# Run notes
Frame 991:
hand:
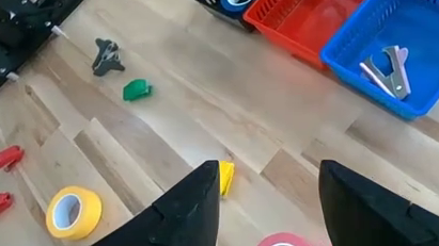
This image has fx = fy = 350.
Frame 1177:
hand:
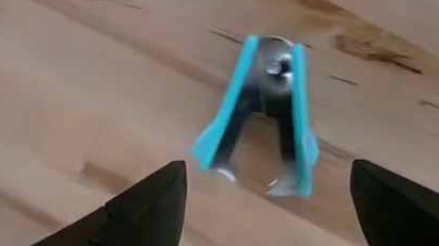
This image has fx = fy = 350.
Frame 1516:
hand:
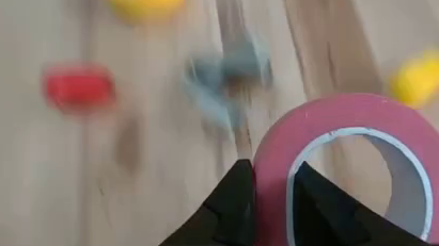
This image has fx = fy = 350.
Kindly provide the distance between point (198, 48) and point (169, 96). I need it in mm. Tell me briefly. ~38 millimetres
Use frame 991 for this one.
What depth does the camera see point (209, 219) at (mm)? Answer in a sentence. Its depth is about 88 millimetres.
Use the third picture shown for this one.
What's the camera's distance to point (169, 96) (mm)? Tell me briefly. Estimated at 222 millimetres.
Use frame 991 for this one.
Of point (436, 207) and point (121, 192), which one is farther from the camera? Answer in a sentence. Point (121, 192) is farther.
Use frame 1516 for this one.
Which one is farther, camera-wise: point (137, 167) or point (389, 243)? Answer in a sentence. Point (137, 167) is further away.
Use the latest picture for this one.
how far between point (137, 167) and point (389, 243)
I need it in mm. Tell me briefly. Roughly 171 millimetres in a straight line.
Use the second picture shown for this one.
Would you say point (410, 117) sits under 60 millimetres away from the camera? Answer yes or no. no
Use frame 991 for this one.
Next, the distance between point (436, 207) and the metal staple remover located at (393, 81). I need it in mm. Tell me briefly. Somewhere around 128 millimetres.
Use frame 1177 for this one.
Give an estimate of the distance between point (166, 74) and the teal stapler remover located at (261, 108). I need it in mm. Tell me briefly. Roughly 44 millimetres in a straight line.
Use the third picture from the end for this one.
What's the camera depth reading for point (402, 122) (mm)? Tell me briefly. 341 millimetres from the camera.
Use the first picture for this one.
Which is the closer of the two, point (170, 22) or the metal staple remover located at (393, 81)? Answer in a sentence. The nearer one is the metal staple remover located at (393, 81).
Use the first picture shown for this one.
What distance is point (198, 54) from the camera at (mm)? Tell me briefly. Approximately 480 millimetres.
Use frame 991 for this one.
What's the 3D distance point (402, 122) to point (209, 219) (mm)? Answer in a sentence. I'd say 317 millimetres.
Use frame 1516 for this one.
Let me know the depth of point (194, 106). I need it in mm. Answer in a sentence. It's roughly 216 millimetres from the lens.
